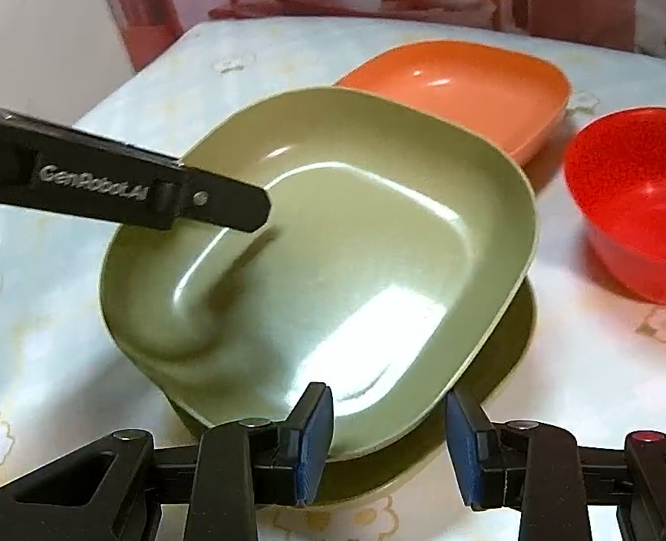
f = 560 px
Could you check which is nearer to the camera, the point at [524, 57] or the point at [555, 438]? point at [555, 438]
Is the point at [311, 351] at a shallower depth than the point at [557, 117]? Yes.
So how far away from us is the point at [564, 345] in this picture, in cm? 23.6
